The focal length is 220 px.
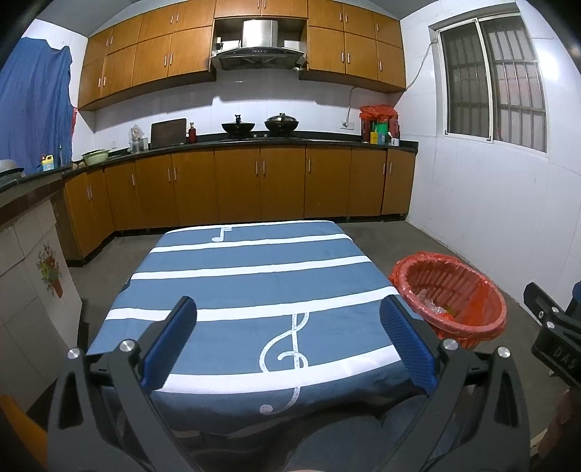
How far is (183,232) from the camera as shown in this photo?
0.65 metres

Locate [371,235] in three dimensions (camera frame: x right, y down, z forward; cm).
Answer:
(72.0, -1.7, 188.7)

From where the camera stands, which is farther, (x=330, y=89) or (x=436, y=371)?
(x=330, y=89)

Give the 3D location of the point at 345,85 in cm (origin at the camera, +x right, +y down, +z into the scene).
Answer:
(63.1, -174.1, 206.1)

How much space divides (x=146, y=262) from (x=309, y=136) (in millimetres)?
2170

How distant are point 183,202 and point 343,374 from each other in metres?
1.88

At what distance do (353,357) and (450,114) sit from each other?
2323 millimetres

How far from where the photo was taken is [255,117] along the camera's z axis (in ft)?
6.81

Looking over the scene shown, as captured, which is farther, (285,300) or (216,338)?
(285,300)

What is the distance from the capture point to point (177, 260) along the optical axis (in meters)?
0.49

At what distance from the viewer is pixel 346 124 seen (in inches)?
88.60

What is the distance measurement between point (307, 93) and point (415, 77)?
4.028ft

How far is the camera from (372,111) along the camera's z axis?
2.07m

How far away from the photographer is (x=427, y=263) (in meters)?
0.49

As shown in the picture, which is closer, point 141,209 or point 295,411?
point 295,411

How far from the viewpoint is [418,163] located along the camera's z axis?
1.92 m

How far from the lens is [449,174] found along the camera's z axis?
1.53m

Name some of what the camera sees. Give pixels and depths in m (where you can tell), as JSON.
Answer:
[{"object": "treble clef", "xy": [287, 348], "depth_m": 0.279}, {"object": "blue cloth", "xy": [32, 105]}, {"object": "small music note", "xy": [221, 236], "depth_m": 0.619}, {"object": "range hood", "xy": [258, 54], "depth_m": 1.473}]
